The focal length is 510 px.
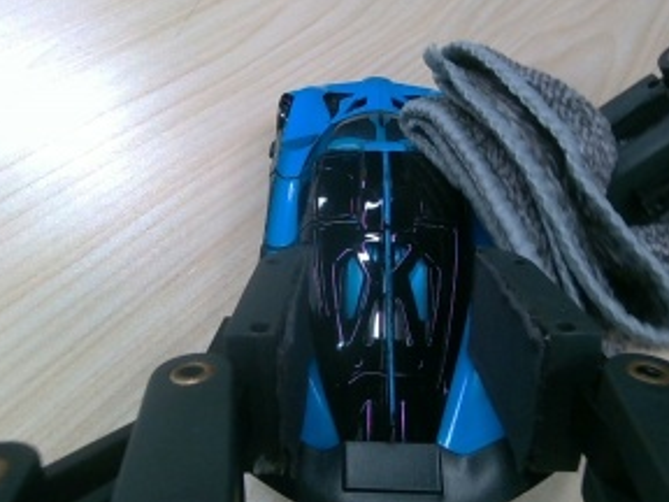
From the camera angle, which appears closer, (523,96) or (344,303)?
(344,303)

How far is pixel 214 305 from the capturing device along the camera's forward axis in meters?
0.146

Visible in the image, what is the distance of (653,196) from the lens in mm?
130

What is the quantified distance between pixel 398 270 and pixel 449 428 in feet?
0.100

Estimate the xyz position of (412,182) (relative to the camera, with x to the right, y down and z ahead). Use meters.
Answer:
(0.017, -0.015, 0.112)

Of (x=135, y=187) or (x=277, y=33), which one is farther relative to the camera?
(x=277, y=33)

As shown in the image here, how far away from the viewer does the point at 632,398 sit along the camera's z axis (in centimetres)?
6.0

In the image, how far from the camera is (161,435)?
58mm

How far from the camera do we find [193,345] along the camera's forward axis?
138 millimetres

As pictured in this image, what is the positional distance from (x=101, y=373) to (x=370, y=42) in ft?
0.602

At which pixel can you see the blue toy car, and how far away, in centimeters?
[379,259], 9.9 centimeters

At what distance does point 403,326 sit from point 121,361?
0.082 m

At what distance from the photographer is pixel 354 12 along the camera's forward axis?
0.253 metres

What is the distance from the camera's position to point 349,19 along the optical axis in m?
0.249

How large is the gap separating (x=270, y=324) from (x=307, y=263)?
0.025 meters

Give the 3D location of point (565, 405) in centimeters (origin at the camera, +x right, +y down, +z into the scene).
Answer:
(3.3, 2.2, 7.0)

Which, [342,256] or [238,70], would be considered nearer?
[342,256]

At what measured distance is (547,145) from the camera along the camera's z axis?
0.404 ft
